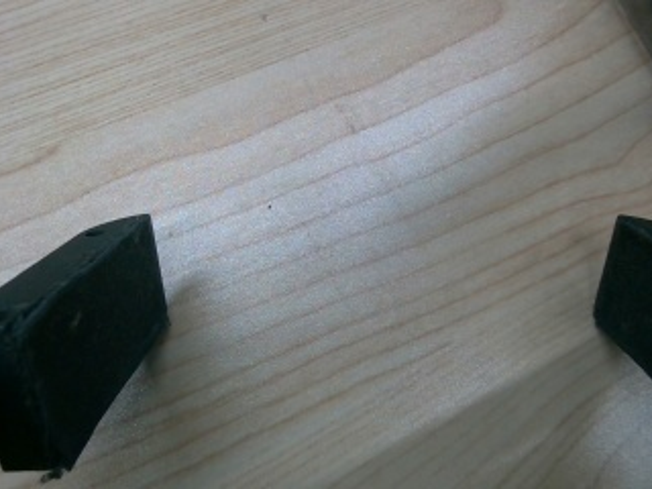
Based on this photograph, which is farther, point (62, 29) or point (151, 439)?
point (62, 29)

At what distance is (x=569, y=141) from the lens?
109 millimetres

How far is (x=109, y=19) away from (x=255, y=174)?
69 mm

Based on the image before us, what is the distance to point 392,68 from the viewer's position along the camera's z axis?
12.0 centimetres

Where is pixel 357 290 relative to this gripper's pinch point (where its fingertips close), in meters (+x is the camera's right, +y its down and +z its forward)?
(-0.009, 0.008, -0.014)

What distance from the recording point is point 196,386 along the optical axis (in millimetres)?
91

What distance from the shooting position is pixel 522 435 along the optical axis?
8.4 cm

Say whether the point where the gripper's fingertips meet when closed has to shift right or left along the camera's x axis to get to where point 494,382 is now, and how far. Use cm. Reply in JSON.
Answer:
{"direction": "right", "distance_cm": 1.9}

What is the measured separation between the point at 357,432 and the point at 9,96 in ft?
0.401

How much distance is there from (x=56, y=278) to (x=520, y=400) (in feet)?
0.278

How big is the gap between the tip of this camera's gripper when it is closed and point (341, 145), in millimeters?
29

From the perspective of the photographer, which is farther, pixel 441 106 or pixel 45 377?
pixel 441 106

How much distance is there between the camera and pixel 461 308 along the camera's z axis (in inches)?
3.72

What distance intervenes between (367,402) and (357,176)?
2.05 inches

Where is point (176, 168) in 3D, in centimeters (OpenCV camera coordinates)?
(-3.6, -1.9, 11.0)

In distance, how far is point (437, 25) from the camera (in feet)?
0.412

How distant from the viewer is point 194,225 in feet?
0.342

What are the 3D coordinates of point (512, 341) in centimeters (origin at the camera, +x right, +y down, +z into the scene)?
(4.0, 2.0, 9.1)

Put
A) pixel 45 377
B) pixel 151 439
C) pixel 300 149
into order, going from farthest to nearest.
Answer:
1. pixel 300 149
2. pixel 151 439
3. pixel 45 377

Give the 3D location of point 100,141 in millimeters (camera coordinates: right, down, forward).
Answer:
(-56, -26, 114)

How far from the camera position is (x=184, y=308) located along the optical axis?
0.097m

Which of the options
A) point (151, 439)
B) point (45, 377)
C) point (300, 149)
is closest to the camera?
point (45, 377)

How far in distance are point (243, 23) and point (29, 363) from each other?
0.107 metres

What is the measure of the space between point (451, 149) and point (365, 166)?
0.022 meters

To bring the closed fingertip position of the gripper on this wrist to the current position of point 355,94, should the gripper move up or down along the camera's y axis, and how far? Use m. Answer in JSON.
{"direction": "up", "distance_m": 0.042}

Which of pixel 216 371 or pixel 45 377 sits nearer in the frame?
pixel 45 377

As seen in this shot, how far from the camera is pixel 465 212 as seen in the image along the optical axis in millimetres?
103
